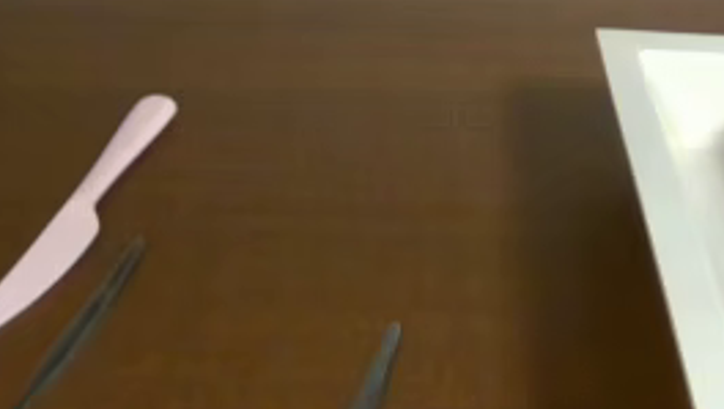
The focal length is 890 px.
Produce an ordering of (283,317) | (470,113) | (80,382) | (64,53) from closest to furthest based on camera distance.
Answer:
(80,382), (283,317), (470,113), (64,53)

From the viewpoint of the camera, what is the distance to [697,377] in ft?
0.847

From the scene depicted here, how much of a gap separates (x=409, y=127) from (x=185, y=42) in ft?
0.538

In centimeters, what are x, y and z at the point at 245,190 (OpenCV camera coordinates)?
(-5.4, -0.7, 41.2)

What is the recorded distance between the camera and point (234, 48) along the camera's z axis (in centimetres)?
52.6

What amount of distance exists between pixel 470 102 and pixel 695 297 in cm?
21.4

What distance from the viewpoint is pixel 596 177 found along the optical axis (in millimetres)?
423

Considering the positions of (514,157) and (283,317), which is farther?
(514,157)

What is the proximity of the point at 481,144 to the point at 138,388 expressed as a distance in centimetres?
20.8

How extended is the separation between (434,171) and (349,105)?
74mm

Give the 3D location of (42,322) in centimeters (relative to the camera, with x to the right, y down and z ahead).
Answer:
(-12.2, 4.4, 34.4)

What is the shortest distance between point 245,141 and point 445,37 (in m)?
0.161

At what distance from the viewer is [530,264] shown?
0.372 meters

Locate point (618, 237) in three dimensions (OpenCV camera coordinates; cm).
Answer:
(10.9, 1.3, 38.7)

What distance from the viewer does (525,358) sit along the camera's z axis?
0.332 m

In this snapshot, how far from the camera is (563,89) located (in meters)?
0.488

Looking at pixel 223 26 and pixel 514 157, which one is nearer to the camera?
pixel 514 157

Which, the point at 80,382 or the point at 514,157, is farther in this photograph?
the point at 514,157

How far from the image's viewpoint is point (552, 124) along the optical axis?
0.459 m

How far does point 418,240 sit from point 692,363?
5.67 inches

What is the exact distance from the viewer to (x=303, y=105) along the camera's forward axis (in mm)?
473

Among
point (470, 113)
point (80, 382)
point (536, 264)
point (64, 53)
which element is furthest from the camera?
point (64, 53)

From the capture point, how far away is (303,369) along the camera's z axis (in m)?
0.327
